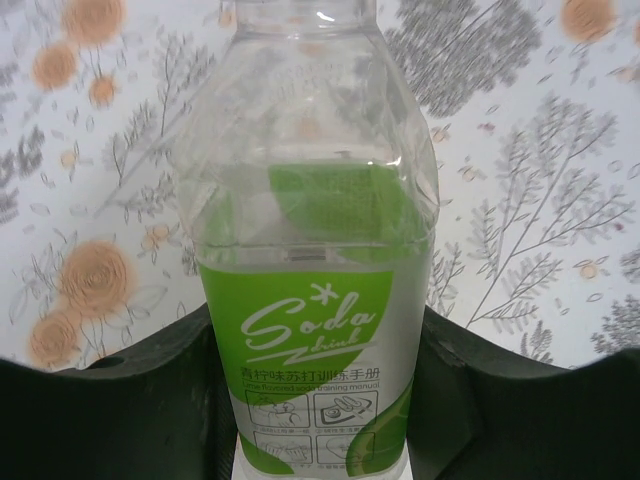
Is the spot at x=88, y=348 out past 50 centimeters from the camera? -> No
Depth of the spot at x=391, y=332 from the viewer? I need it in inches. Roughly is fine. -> 4 inches
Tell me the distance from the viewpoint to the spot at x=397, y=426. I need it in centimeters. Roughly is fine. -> 11 centimeters
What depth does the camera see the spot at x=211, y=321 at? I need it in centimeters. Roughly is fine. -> 10 centimeters
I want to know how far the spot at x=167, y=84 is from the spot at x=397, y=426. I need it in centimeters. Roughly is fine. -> 23 centimeters
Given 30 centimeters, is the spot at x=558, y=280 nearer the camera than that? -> Yes
